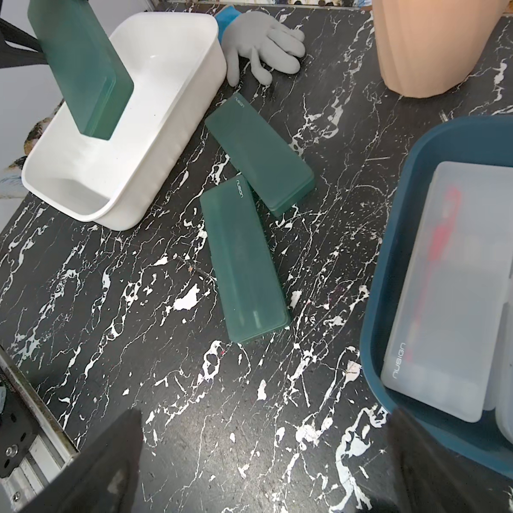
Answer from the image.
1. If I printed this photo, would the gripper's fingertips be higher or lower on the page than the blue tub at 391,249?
lower
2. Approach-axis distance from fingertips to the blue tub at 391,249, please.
around 16.1 cm
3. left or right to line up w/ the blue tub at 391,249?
right
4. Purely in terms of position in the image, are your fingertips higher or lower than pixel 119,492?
higher
